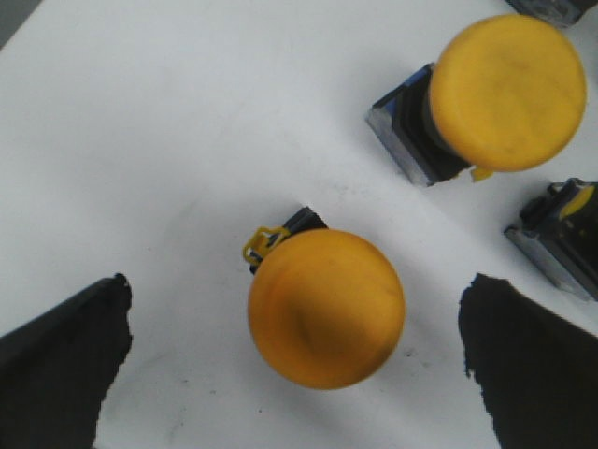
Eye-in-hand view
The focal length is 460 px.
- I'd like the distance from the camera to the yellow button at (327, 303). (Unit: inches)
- Roughly 4.3 inches
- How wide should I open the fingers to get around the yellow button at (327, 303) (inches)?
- Roughly 1.5 inches
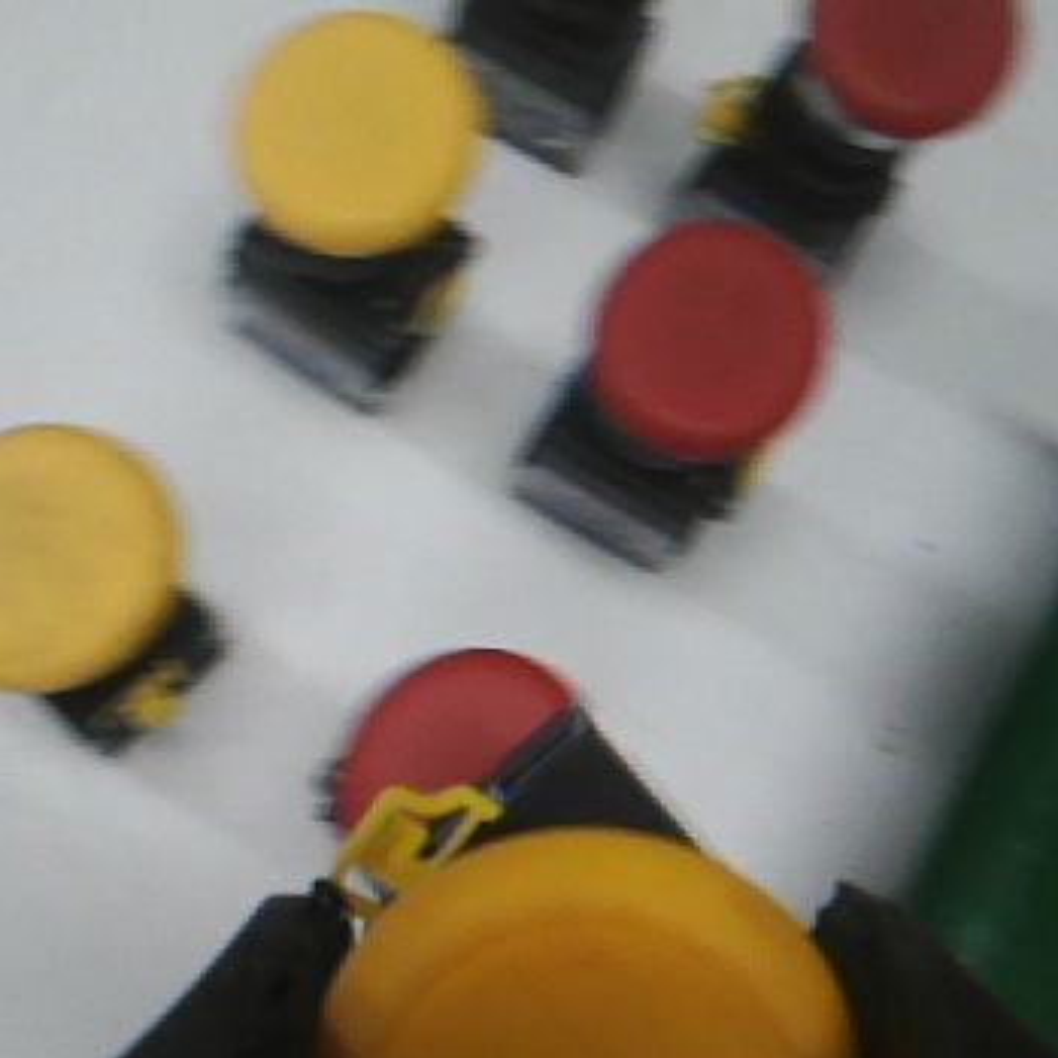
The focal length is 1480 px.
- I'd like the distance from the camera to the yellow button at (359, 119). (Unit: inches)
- Roughly 8.8 inches
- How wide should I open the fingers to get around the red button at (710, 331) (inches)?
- Roughly 1.3 inches
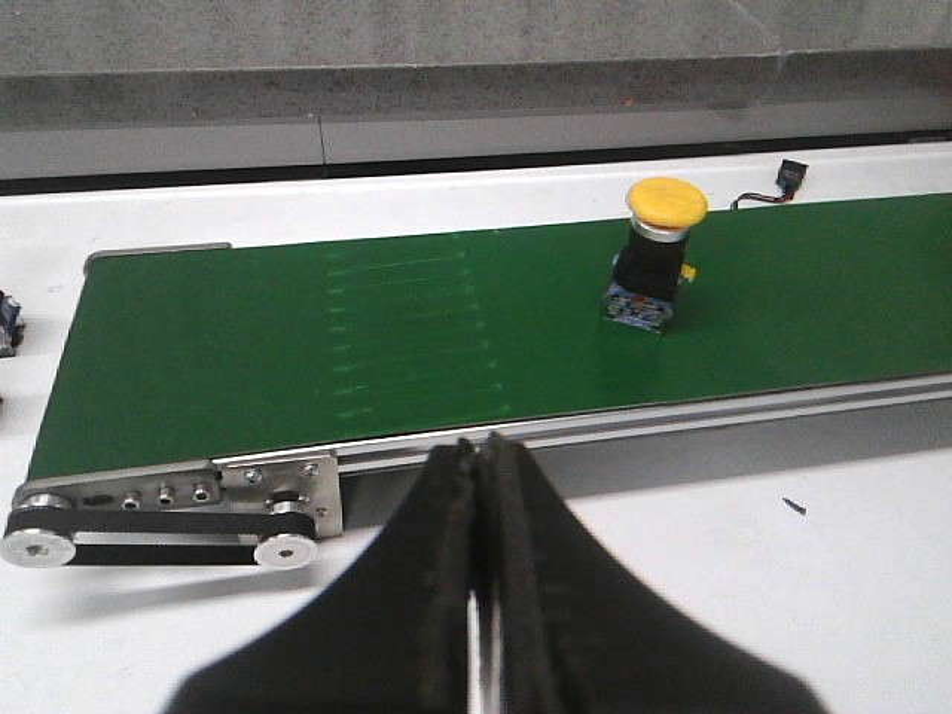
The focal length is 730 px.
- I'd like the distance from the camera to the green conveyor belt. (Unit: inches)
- Roughly 14.2 inches
